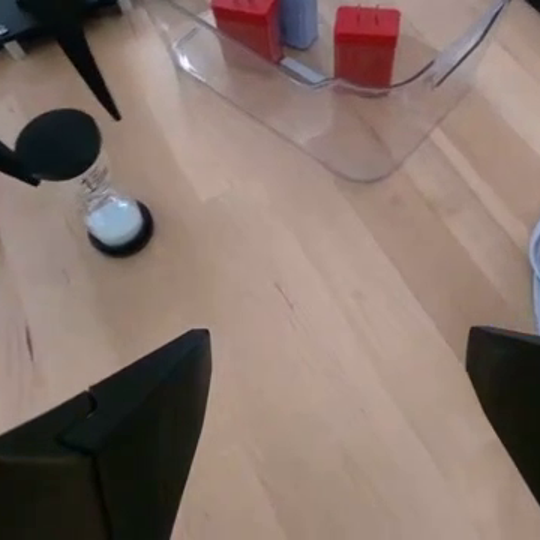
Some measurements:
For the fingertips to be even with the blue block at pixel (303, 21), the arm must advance 13.4 inches.
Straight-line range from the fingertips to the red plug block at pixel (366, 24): 12.0 inches.
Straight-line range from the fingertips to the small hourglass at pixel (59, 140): 9.0 inches.
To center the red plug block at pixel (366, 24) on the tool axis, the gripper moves 1.4 inches to the right and 3.9 inches up.
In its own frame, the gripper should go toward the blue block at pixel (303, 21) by 0.4 inches to the left and 4.2 inches up.
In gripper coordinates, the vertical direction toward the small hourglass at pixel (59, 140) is up.
